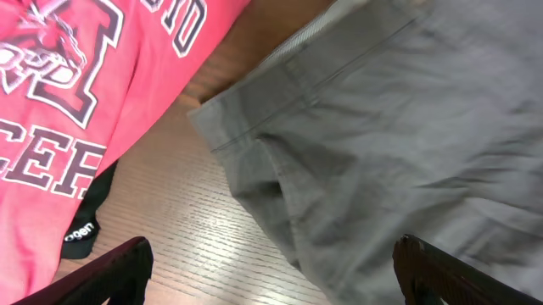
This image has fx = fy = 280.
> Shift needed to aim at the red T-shirt at (76,93), excluding any forward motion? (Unit: cm) Number only. Count right and up as positive.
(-16.6, 1.6)
> Compute the distance along the gripper's forward axis from the finger tips to the red T-shirt at (76,93). (Unit: cm) Number only.
15.8
> In the approach direction, what's the distance between the fingertips and the black garment at (85,229)? (Unit: cm) Number only.
12.3
> Do I correct left or right to get aligned with the black garment at (85,229)?
left
